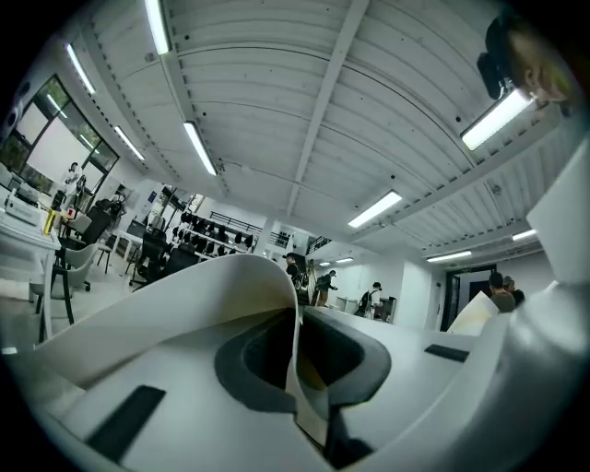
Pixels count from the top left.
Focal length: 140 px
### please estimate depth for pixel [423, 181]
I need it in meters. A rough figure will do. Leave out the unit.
1.58

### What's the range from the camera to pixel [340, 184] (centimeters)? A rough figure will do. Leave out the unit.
235

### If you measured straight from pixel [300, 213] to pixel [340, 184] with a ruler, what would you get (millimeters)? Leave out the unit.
1618

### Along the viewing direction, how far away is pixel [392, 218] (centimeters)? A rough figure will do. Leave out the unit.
257

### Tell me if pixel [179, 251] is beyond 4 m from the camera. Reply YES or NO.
NO

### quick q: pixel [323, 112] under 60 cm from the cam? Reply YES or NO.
NO

